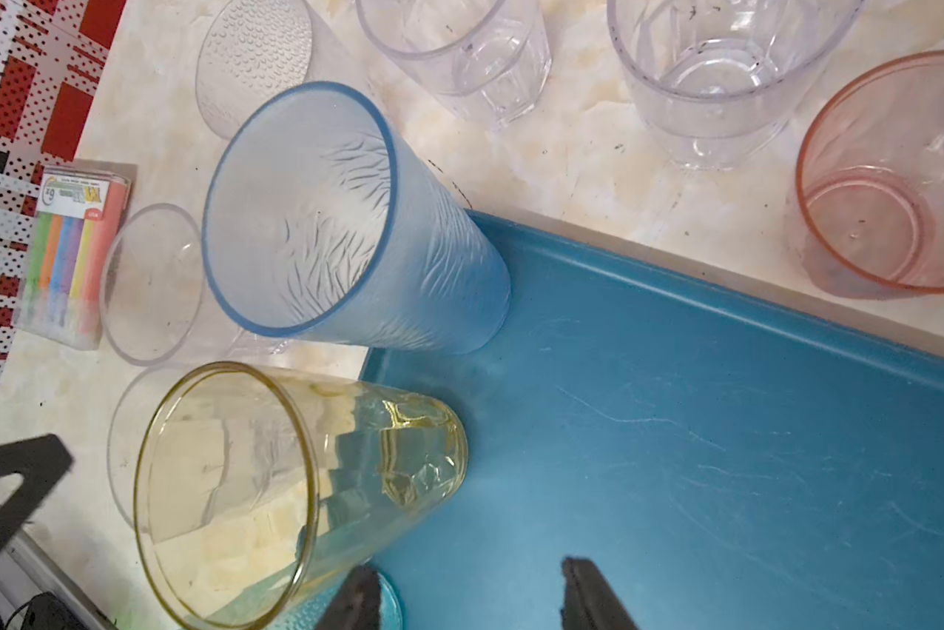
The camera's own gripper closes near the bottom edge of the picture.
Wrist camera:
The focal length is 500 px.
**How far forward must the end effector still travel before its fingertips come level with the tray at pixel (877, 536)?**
About 9.0 cm, forward only.

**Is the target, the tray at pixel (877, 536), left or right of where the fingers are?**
Right, judging by the image.

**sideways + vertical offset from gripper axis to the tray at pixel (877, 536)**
You'd move 17.4 cm to the right and 8.1 cm down.

